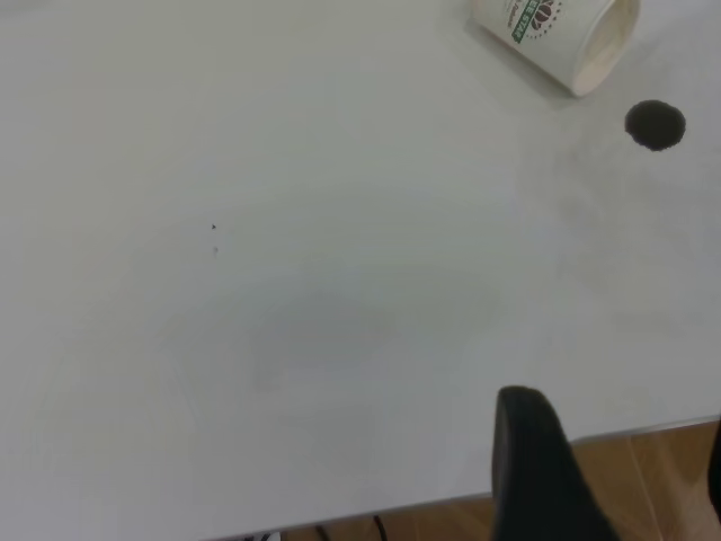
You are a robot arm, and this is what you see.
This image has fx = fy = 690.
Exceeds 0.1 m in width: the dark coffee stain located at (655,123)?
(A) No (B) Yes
A
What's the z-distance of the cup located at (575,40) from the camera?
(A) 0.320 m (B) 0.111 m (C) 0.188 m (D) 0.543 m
D
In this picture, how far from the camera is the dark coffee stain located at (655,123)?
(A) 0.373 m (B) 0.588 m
B
